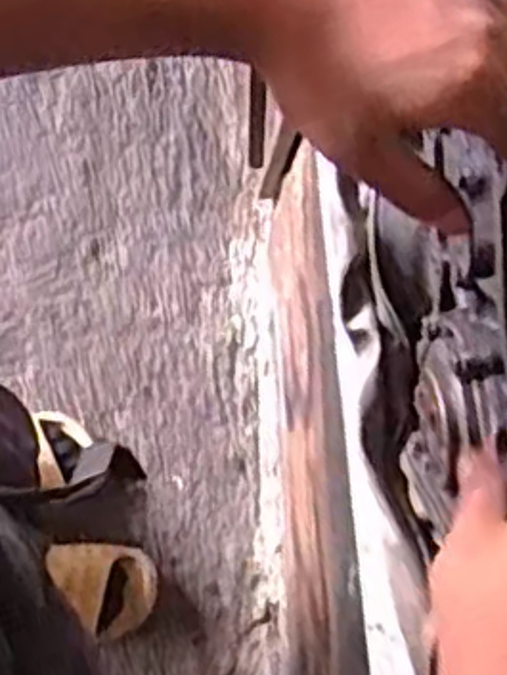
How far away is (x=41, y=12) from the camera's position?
368 millimetres

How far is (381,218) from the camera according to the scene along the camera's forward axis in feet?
2.153

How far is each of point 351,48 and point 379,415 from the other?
325mm

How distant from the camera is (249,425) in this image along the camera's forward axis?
1.357 m

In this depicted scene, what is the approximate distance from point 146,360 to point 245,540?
0.244 m

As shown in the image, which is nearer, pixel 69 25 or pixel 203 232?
pixel 69 25

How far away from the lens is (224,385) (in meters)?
1.357

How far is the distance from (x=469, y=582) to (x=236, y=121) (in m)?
1.127

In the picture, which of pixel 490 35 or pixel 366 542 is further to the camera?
pixel 366 542

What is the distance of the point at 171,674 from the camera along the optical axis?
1.307 m

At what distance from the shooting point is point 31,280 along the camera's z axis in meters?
1.355

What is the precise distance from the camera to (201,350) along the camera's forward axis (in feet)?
4.441

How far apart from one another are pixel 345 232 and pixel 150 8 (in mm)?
315

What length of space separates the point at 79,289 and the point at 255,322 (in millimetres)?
228

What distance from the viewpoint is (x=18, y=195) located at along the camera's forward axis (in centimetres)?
136.4

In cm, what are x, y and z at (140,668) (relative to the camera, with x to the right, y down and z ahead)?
(-13.4, 38.1, 130.3)

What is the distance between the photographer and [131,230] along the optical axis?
1383 mm

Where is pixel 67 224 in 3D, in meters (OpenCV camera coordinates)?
(-0.239, -0.145, 1.369)

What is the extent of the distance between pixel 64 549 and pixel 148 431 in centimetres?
17.0

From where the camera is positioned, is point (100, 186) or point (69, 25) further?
point (100, 186)

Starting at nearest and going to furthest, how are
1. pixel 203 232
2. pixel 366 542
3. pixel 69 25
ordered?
pixel 69 25 → pixel 366 542 → pixel 203 232

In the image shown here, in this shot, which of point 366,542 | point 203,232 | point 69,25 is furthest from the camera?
point 203,232

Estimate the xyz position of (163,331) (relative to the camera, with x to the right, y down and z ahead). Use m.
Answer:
(-0.114, -0.008, 1.359)
